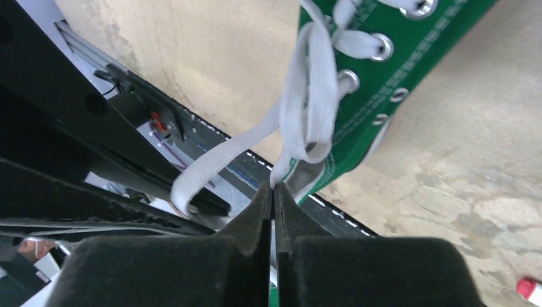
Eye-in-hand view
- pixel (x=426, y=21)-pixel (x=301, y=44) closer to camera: pixel (x=426, y=21)
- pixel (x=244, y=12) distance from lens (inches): 8.2
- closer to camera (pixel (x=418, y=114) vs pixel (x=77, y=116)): pixel (x=77, y=116)
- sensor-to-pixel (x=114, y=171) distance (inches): 4.4
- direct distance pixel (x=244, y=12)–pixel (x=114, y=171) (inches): 6.2
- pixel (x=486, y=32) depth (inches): 4.7
